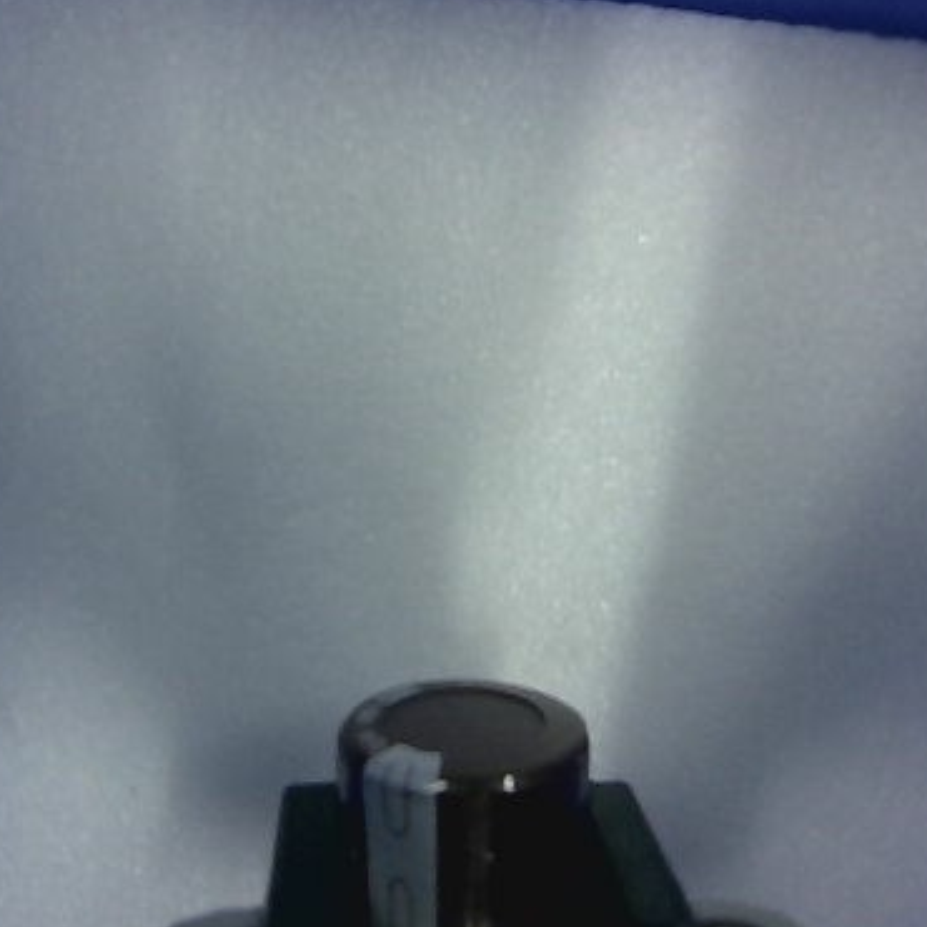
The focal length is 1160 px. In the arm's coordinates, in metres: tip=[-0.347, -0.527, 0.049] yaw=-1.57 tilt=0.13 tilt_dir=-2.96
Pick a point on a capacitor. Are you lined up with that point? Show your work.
Capacitor: at (464, 745)
Going straight down, the gripper lands at: (436, 732)
Error right in the image ≈ -0.001 m
Error up in the image ≈ 0.026 m
Image right, in the arm's axes = (cos(yaw), sin(yaw)) = (cos(-1.57), sin(-1.57)) = (0.001, -1.000)
Image up, in the arm's axes = (-sin(yaw), cos(yaw)) = (1.000, 0.001)
Move = error right * image right + error up * image up = -0.001 * (0.001, -1.000) + 0.026 * (1.000, 0.001) = (0.026, 0.001) m
Goal = tip + move = (-0.347, -0.527) + (0.026, 0.001) = (-0.321, -0.526) m
Length of the move = sqrt(0.026^2 + 0.001^2) = 0.026 m
Lined up (within 0.02 m)? 0.026 >= 0.02, so no
